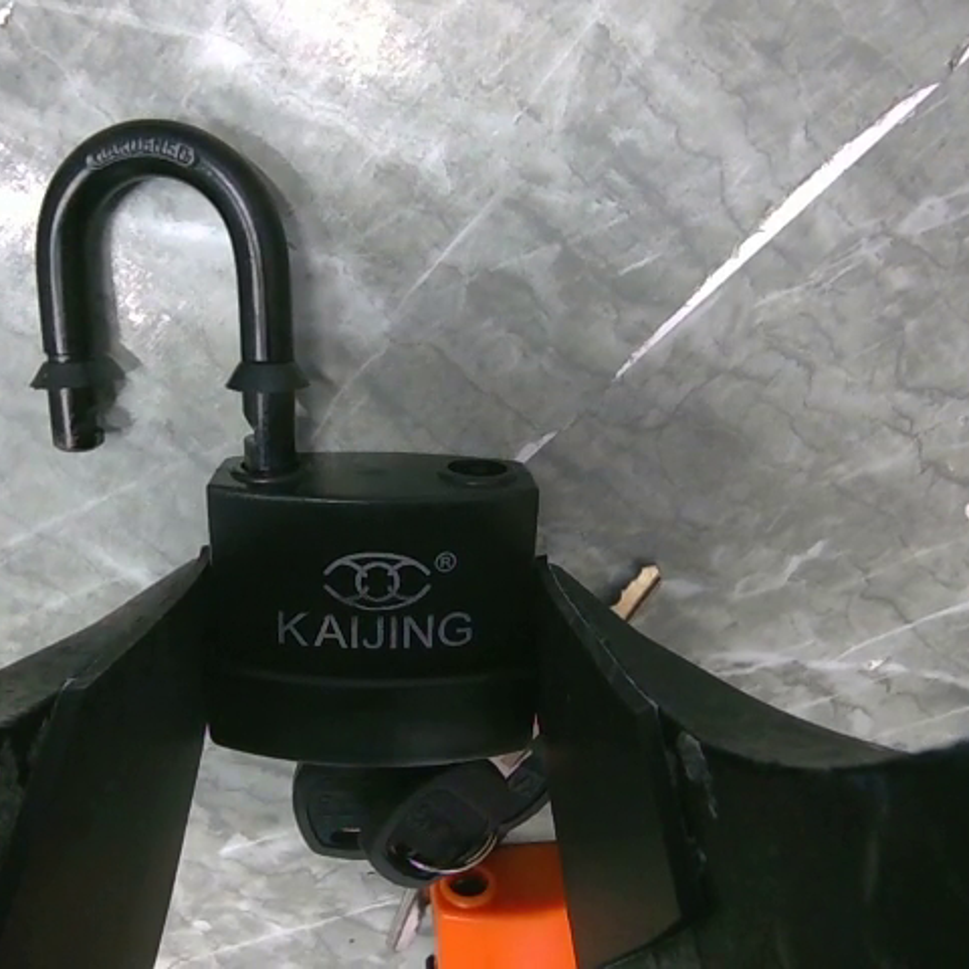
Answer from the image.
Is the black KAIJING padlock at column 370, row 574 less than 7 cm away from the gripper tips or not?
Yes.
